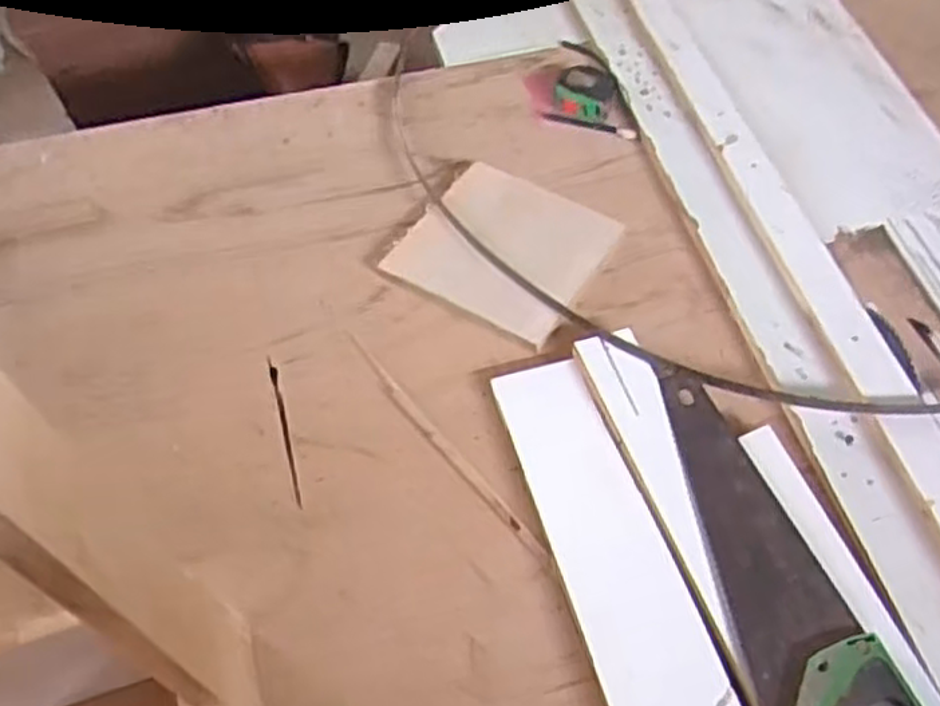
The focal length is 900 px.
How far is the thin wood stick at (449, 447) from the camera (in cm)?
88.4
